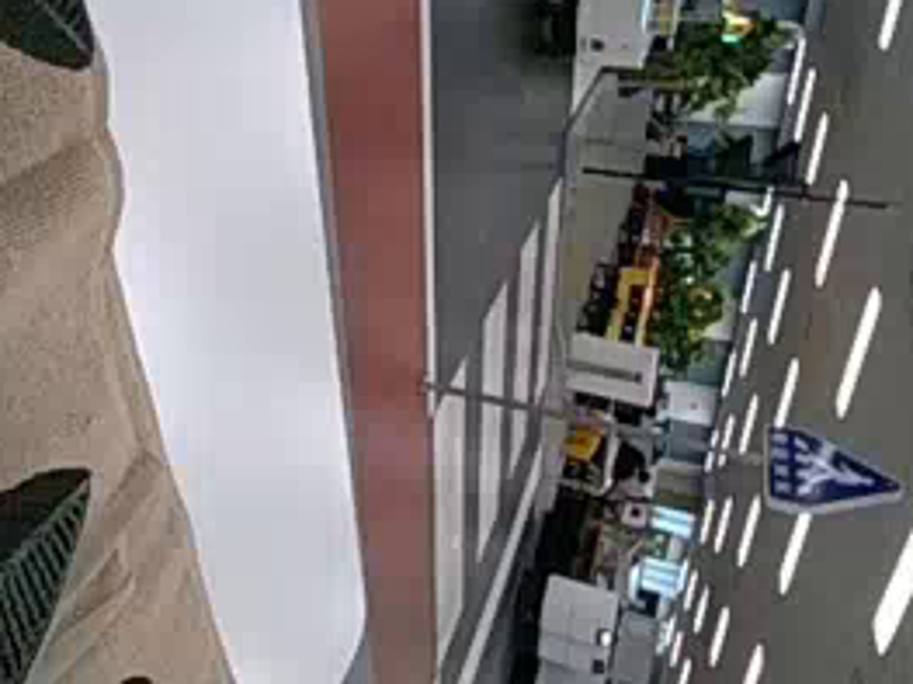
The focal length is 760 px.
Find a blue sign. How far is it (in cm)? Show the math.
Location: (821, 480)
Opposite edges: (768, 470), (880, 470)
Size in pixels = 880 - 768 = 112 px
True size ≈ 41.6 cm
Depth = focal length · true size / size in pixels = 760 · 41.6 / 112 = 282.3 cm
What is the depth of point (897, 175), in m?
6.151
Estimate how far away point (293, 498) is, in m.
0.587
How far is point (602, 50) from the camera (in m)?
4.772
